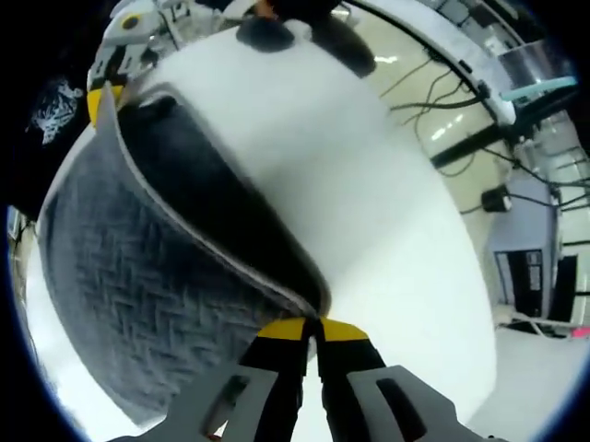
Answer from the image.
Please report the distance between the lens and the spot at pixel column 387, row 127. I need it in inches. Tell me briefly. Its depth is about 7.5 inches.
What's the z-distance of the spot at pixel column 435, row 264 from the camera in inches? Tell me briefly. I'd say 7.4 inches.
Depth to the spot at pixel column 283, row 124, please. I need it in inches. Tell me briefly. Its depth is about 6.4 inches.
How far does the spot at pixel column 329, row 255 lie from the point of view of this shot in inches? Tell me briefly. The camera is 6.4 inches from the spot at pixel column 329, row 255.
How far from the spot at pixel column 283, row 124 is the spot at pixel column 367, row 208 in inches? Tell me briefly. About 4.4 inches, straight-line.
Guess how far the spot at pixel column 336, row 285 is from the lens. I need it in inches. Tell me briefly. Its depth is about 6.3 inches.
From the spot at pixel column 336, row 285, how far is the spot at pixel column 329, row 255 in inches? Tell me briefly. roughly 1.1 inches
